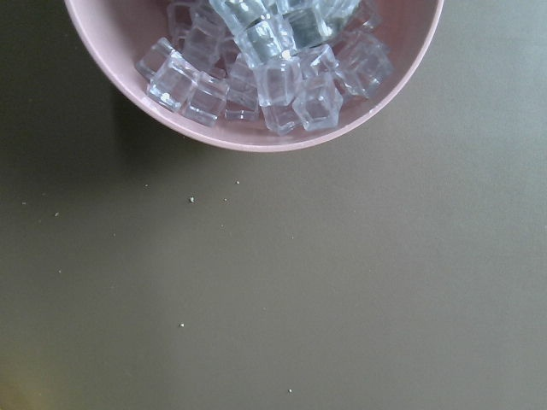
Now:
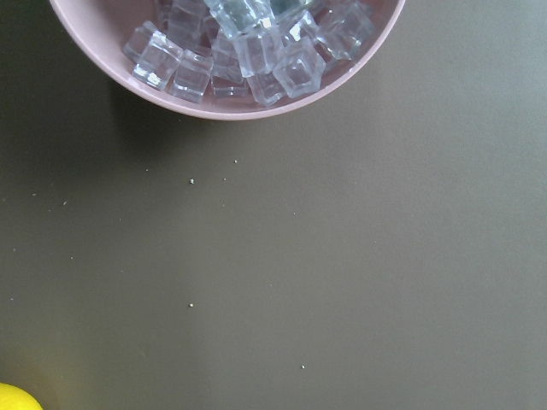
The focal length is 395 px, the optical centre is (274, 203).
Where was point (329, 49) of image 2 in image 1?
[346, 85]
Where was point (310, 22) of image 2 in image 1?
[330, 57]
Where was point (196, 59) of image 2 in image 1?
[210, 81]
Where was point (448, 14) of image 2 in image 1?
[453, 54]
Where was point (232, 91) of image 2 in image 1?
[242, 115]
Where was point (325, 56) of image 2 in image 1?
[340, 90]
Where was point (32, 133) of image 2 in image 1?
[26, 139]
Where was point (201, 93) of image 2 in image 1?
[214, 117]
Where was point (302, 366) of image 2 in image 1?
[290, 390]
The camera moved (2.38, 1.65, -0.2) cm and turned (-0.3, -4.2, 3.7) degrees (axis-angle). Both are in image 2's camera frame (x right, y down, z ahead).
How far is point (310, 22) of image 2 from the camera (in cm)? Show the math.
Match in image 1: (330, 57)
Lens distortion: small
With the camera's turn undone = (330, 57) rotated by (0.3, 4.2, -3.7) degrees = (350, 49)
Disparity in x = 350 − 310 = 40 px
Pixels from centre = 350 − 274 = 76 px
Depth = (focal length × move right − pixels from centre × move ahead) / disparity = (395 × 2.38 − 76 × (-0.2)) / 40 = (940.1 − (-15.2)) / 40 = 955.3 / 40 = 23.9 cm
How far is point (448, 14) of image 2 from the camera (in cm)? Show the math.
Match in image 1: (453, 54)
Lens distortion: small
With the camera's turn undone = (453, 54) rotated by (0.3, 4.2, -3.7) degrees = (479, 34)
Disparity in x = 479 − 448 = 31 px
Pixels from centre = 479 − 274 = 205 px
Depth = (focal length × move right − pixels from centre × move ahead) / disparity = (395 × 2.38 − 205 × (-0.2)) / 31 = (940.1 − (-41)) / 31 = 981.1 / 31 = 31.6 cm
